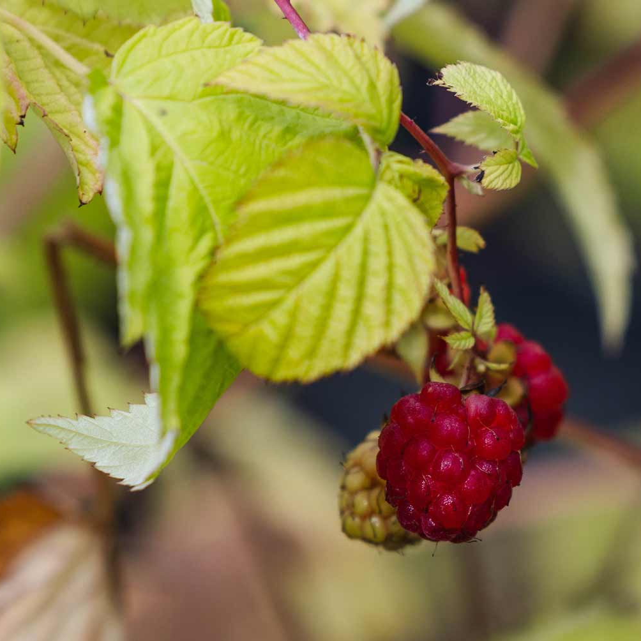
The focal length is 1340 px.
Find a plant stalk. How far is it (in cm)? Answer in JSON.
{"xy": [76, 345], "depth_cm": 22.0}
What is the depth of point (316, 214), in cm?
14.4
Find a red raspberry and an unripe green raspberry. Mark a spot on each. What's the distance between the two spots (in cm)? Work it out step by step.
Red raspberry: pixel (449, 461), depth ≈ 15.4 cm
Unripe green raspberry: pixel (369, 500), depth ≈ 16.6 cm
Offset in the image plane ≈ 1.1 cm
Depth offset = 16.6 − 15.4 = 1.2 cm
Total distance = √(offset in the image plane² + depth offset²) = √(1.1² + 1.2²) = 1.6 cm
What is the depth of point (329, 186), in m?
0.144
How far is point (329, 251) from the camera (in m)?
0.144
